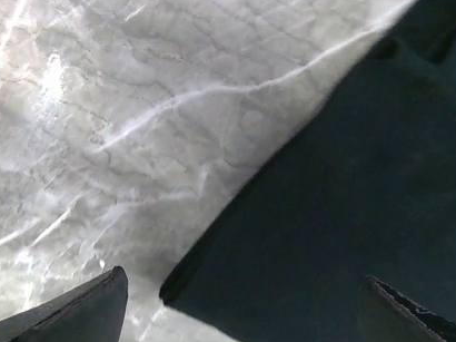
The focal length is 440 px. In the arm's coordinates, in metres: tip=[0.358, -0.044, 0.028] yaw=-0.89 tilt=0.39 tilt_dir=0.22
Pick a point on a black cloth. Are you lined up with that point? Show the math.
Black cloth: pixel (450, 177)
Spot straight below the gripper: (233, 252)
Offset right in the image ~ 0.081 m
Offset up in the image ~ 0.027 m
Image right, in the arm's axes = (cos(yaw), sin(yaw)) = (cos(-0.89), sin(-0.89)) = (0.629, -0.777)
Image up, in the arm's axes = (-sin(yaw), cos(yaw)) = (0.777, 0.629)
Move = offset right * image right + offset up * image up = 0.081 * (0.629, -0.777) + 0.027 * (0.777, 0.629) = (0.072, -0.046) m
New position = tip + move = (0.358, -0.044) + (0.072, -0.046) = (0.430, -0.090) m
Length of the move = sqrt(0.072**2 + (-0.046)**2) = 0.085 m
Lined up (within 0.02 m)? 0.085 >= 0.02, so no
